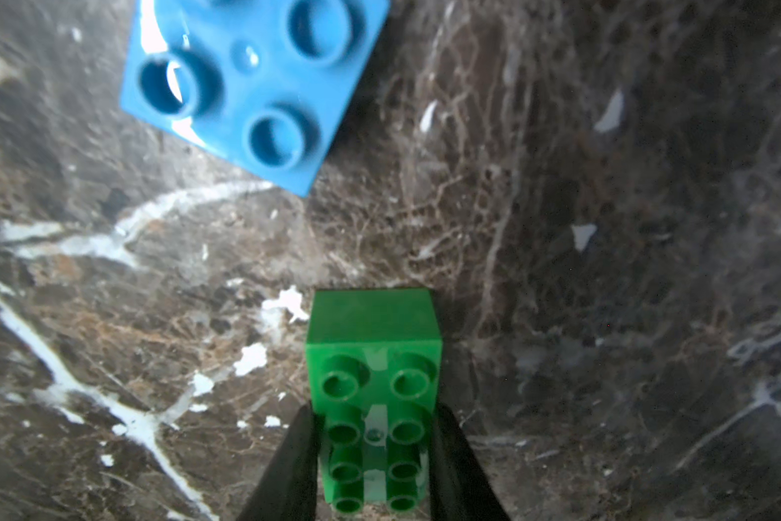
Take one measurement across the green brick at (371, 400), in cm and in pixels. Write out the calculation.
Actual span ≈ 3.1 cm
Opposite edges: (312, 402), (435, 399)
Span in pixels = √((435 − 312)² + (402 − 399)²) = 123 px
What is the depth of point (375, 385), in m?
0.083
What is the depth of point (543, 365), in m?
0.108
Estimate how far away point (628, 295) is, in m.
0.096
